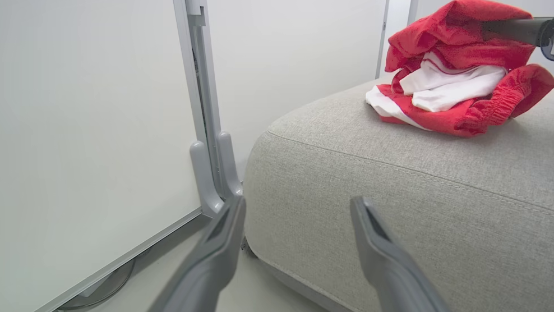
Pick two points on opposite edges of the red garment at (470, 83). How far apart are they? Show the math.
Physical size ≈ 13.7 cm
Opposite edges: (435, 13), (491, 125)
Size in pixels = √((491 − 435)² + (125 − 13)²) = 125 px
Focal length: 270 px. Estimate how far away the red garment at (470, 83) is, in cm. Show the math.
Depth = focal length × physical size / size in pixels = 270 × 13.7 / 125 = 29.6 cm
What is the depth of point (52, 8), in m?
0.340
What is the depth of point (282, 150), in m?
0.382
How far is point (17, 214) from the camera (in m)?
0.368
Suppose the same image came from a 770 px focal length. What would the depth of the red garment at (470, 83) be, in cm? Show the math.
Depth = focal length × physical size / size in pixels = 770 × 13.7 / 125 = 84.4 cm
